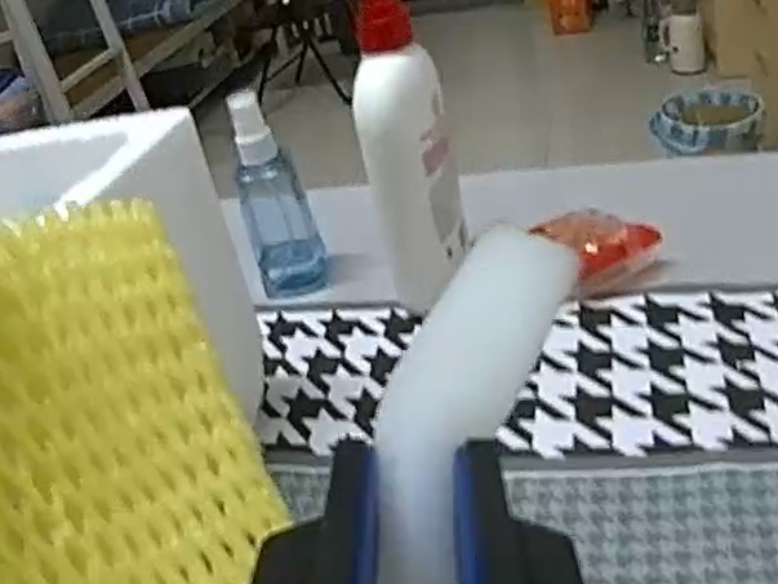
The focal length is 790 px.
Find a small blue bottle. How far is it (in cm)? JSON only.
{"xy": [293, 256], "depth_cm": 48.7}
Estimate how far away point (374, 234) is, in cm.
54.0
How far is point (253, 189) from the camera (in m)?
0.46
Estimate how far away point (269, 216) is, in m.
0.47
